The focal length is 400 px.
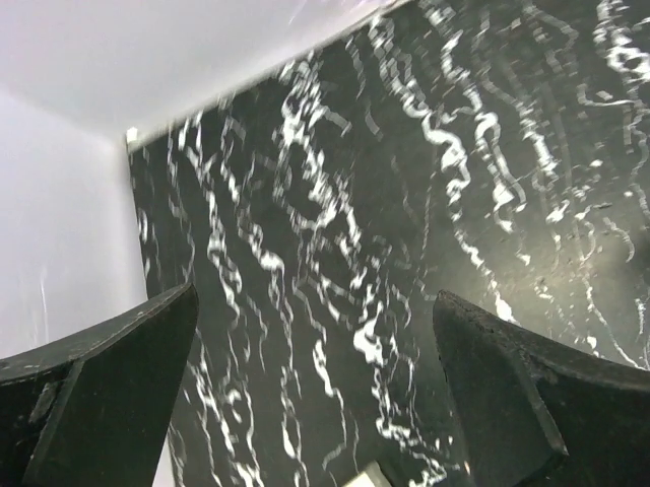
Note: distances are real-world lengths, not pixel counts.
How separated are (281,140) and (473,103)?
21.3cm

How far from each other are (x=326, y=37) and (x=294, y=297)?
1.023 ft

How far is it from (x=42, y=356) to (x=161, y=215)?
46.3cm

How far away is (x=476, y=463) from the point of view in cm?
10.6

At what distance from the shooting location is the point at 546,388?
0.242 ft

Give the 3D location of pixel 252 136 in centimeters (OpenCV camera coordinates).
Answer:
(-8.0, -13.5, 48.8)

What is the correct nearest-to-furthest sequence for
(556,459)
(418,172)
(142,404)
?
(556,459) < (142,404) < (418,172)

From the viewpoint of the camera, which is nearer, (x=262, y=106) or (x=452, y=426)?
(x=452, y=426)

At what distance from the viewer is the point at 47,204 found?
0.444 metres

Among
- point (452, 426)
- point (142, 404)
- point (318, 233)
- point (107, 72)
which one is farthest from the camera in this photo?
point (107, 72)

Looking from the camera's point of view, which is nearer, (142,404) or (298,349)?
(142,404)

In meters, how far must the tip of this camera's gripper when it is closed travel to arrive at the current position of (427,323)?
0.250

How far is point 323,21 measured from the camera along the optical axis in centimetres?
46.6

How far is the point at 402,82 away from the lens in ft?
1.401

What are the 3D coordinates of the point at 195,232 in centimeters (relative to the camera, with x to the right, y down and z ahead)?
(-15.0, -1.7, 49.1)

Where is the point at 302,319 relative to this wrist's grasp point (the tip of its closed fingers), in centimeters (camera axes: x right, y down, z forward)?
(-1.4, 5.7, 26.8)

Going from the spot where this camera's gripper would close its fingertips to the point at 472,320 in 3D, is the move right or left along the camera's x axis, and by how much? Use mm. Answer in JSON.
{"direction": "right", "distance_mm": 45}

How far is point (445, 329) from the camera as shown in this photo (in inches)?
5.23

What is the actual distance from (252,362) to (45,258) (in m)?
0.248

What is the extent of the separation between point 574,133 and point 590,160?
0.029 metres

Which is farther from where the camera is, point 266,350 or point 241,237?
point 241,237

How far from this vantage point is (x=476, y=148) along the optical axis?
1.262 feet

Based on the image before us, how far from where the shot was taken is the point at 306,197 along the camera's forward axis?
0.443 metres

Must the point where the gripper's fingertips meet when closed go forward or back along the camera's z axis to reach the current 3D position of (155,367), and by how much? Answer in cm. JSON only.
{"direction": "back", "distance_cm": 3.7}

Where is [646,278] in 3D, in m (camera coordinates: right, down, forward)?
(0.264, 0.026, 0.315)

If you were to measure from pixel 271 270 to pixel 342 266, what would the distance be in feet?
0.270

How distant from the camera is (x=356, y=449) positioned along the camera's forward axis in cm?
37.1
